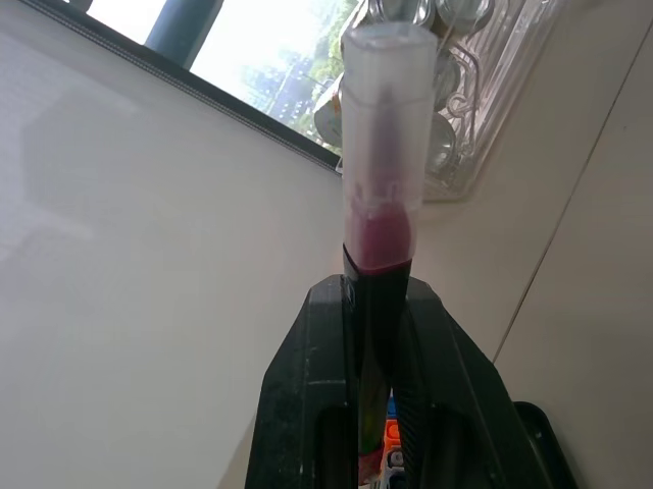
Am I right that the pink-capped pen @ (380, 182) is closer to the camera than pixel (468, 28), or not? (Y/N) Y
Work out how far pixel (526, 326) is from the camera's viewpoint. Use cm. 21.7 centimeters
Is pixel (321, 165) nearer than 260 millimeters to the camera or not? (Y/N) N
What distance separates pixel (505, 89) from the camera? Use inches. 12.2 inches
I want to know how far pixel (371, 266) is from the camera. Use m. 0.067 meters
